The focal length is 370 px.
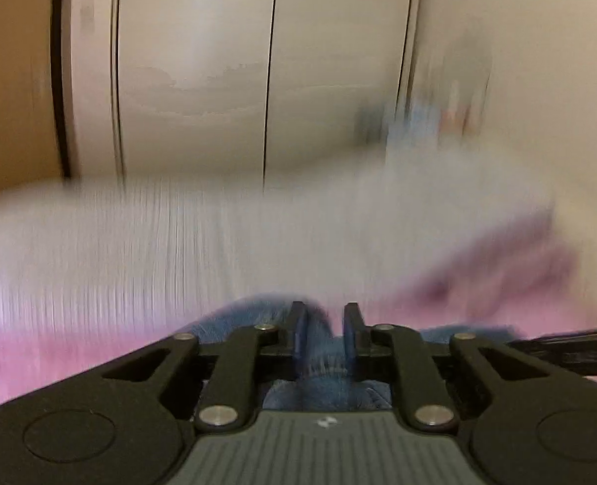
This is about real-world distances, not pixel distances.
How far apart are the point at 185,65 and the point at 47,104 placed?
2.585 feet

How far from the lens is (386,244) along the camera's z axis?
941 millimetres

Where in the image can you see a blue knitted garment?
[328, 370]

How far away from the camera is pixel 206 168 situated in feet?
6.66

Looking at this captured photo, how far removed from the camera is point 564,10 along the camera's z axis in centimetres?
90.1

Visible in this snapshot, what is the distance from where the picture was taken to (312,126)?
6.827ft

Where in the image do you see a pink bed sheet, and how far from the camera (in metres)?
(37,375), 0.643 metres

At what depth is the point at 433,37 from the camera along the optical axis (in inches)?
65.94

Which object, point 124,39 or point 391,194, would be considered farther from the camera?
point 124,39

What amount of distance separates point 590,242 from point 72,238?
152.7 centimetres

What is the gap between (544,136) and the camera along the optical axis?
112.9 cm

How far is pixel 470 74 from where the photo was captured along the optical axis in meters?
1.47

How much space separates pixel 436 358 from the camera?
8.6cm

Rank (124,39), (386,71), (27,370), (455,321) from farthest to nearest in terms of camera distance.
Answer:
(386,71)
(124,39)
(455,321)
(27,370)

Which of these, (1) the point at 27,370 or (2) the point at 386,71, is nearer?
(1) the point at 27,370

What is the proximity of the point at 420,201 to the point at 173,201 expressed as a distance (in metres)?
0.78

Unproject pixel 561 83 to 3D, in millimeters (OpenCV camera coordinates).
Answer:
(968, -589, 1005)

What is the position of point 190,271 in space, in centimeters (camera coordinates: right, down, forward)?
(-26.7, 7.1, 87.3)

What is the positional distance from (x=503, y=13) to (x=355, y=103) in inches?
41.51
